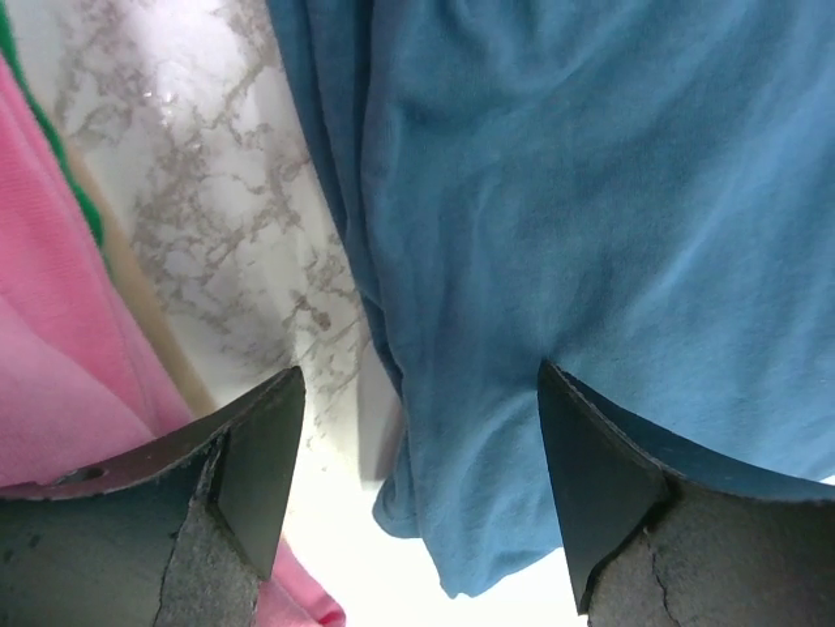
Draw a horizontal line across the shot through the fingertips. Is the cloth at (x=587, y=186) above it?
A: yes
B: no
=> A
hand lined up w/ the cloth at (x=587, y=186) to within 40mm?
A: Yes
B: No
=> B
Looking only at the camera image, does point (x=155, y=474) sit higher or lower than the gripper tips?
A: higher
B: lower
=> B
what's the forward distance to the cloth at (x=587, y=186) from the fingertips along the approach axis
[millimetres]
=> 32mm.
